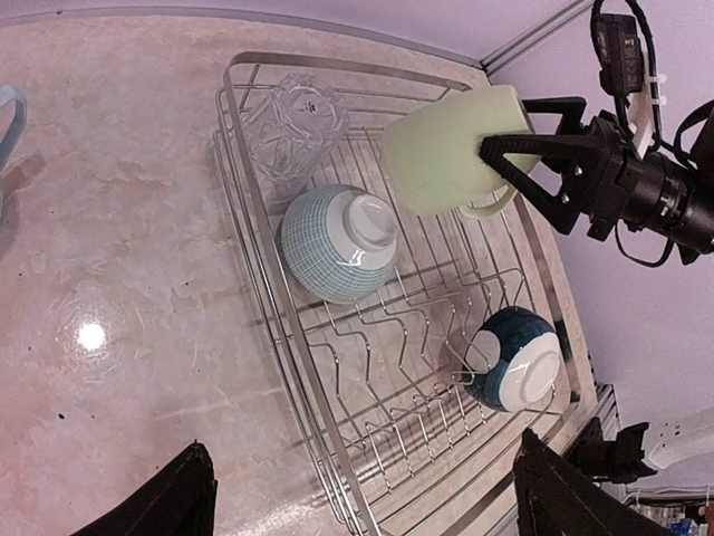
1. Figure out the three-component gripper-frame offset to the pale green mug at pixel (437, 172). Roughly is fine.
right 6 cm; up 3 cm; forward 21 cm
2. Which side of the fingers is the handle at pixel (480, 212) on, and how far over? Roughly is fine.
right 10 cm
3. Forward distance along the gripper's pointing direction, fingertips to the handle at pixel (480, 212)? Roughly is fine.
22 cm
